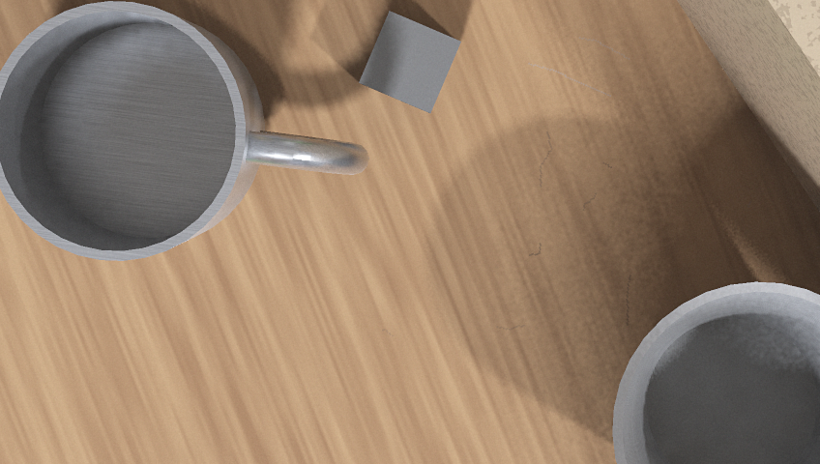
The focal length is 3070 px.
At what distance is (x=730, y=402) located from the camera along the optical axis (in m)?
1.032

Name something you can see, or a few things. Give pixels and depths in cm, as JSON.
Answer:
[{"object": "mug", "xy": [136, 131], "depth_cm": 103.0}]

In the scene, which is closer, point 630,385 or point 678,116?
point 630,385

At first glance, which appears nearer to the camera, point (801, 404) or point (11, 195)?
point (11, 195)

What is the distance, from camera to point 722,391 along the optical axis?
1.032 meters

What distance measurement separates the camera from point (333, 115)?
103.4cm

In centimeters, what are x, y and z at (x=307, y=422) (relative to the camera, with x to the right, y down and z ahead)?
(-3.5, 6.5, 103.7)

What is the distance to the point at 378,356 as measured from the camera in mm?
1036

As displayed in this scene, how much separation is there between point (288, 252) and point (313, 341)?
31 mm

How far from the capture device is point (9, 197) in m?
0.923

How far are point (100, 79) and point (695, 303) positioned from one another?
0.222m

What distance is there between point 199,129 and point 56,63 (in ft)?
0.177

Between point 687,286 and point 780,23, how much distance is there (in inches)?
9.03

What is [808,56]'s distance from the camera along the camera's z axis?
32.00 inches

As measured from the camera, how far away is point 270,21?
103.3 centimetres

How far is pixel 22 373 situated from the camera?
1.037 metres

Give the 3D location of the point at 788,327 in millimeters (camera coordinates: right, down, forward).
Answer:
(125, 31, 1012)
